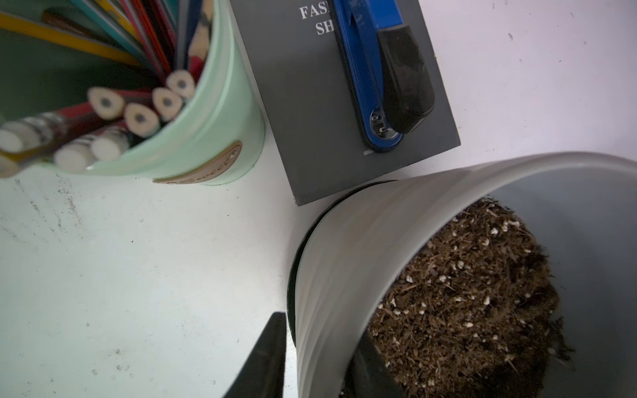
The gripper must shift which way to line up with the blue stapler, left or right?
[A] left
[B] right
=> B
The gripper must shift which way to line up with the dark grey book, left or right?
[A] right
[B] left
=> B
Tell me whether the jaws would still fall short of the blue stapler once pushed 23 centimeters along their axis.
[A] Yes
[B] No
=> B
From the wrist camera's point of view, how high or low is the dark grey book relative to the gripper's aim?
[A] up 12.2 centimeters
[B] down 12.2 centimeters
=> A
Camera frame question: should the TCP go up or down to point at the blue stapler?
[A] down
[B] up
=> B
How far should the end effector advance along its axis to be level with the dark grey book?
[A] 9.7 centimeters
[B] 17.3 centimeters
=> B
